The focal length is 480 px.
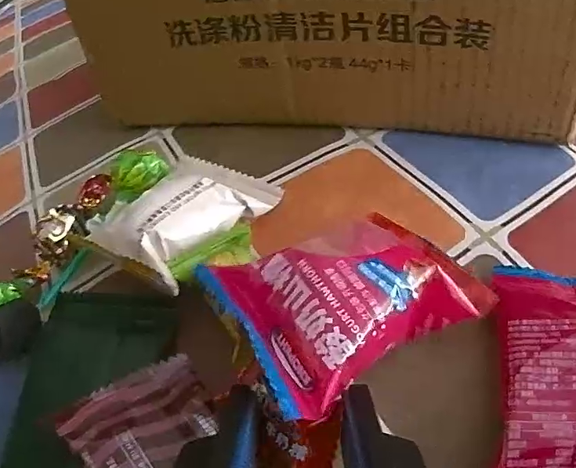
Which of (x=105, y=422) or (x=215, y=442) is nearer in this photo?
(x=215, y=442)

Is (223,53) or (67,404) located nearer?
(67,404)

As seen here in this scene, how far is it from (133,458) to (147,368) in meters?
0.03

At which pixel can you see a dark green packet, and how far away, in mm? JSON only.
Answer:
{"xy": [79, 380], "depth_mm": 136}

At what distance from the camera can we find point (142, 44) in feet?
0.66

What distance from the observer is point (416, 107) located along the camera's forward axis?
7.78 inches

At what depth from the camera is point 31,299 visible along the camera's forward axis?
17.0 centimetres

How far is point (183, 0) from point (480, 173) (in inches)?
5.56

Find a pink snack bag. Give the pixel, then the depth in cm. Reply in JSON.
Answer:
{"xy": [337, 317], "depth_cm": 11.6}

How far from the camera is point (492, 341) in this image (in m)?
0.14

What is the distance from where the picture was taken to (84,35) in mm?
202

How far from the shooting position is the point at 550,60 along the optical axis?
6.31 inches

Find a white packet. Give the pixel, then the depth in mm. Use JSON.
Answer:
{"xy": [183, 218], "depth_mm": 157}

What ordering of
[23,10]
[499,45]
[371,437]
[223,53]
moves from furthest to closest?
[23,10], [223,53], [499,45], [371,437]

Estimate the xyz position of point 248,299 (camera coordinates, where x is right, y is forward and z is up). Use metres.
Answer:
(-0.011, 0.127, -0.017)

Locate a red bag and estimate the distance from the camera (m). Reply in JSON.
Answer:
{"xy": [574, 404], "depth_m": 0.102}

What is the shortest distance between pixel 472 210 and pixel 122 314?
5.20 inches

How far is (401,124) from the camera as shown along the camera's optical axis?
0.680 ft

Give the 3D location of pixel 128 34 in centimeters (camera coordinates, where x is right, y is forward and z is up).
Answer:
(-7.2, 19.8, 9.1)

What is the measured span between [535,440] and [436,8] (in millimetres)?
147

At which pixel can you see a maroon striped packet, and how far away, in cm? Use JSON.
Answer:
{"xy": [150, 426], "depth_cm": 11.9}

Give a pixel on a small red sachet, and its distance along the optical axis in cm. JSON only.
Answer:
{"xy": [295, 442], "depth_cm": 10.6}

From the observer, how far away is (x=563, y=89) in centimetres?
16.8
